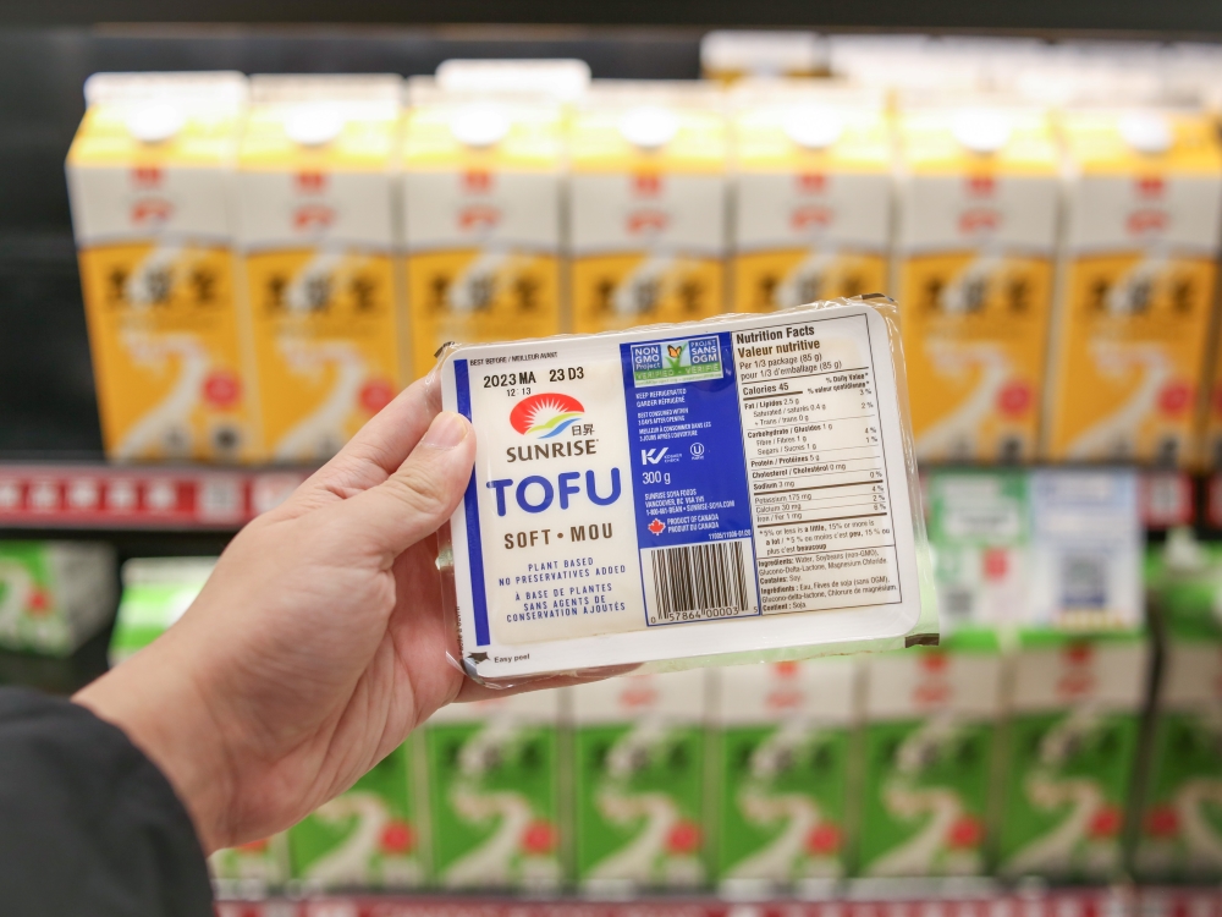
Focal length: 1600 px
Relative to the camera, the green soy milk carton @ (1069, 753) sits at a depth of 0.99 m.
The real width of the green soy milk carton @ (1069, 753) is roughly 0.08 m.
